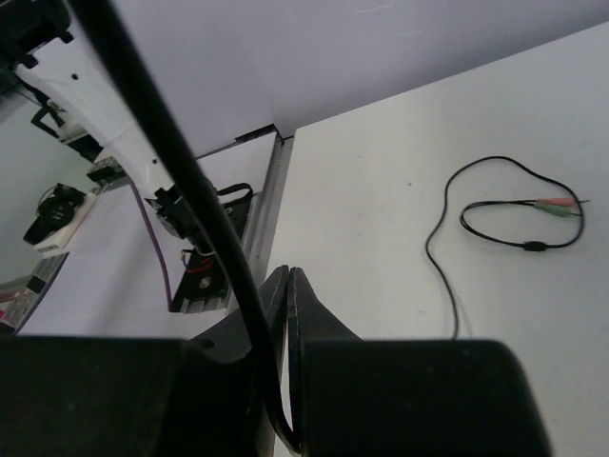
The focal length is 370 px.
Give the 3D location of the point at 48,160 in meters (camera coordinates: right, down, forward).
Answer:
(-1.738, -0.499, 2.494)

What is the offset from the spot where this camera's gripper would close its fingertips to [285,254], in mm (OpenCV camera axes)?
(-20, 13, 382)

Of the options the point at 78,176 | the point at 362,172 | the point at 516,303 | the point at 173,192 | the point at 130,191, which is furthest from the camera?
the point at 78,176

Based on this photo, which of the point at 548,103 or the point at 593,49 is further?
the point at 593,49

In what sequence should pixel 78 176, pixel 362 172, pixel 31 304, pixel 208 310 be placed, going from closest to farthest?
pixel 208 310
pixel 362 172
pixel 31 304
pixel 78 176

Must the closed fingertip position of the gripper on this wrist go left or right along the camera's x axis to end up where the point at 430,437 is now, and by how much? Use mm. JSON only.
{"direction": "right", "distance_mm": 16}

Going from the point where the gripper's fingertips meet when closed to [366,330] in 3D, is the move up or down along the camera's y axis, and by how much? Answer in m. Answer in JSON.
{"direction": "down", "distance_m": 0.087}

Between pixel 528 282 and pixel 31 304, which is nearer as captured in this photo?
pixel 528 282

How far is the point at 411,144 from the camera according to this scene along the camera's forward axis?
0.569 meters

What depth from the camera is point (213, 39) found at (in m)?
0.671

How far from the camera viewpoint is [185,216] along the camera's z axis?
1.649ft

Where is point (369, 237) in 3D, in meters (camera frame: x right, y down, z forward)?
(0.084, 0.004, 0.483)

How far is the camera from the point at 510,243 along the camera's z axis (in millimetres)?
389

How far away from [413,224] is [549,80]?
12.06 inches

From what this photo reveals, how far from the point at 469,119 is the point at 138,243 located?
0.632 meters

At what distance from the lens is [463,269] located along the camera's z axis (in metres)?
0.395

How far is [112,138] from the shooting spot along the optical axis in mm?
426

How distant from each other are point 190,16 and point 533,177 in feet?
1.973

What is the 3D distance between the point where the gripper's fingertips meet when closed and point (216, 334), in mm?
71

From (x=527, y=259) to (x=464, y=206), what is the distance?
0.102m

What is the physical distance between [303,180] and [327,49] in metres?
0.248

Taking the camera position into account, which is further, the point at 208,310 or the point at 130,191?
the point at 130,191

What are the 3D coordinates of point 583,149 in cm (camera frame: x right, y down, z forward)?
(32.5, -9.9, 42.9)

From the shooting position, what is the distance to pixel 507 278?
0.369 metres

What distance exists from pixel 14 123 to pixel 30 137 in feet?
0.372

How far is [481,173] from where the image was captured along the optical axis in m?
0.472

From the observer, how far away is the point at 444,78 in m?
0.682
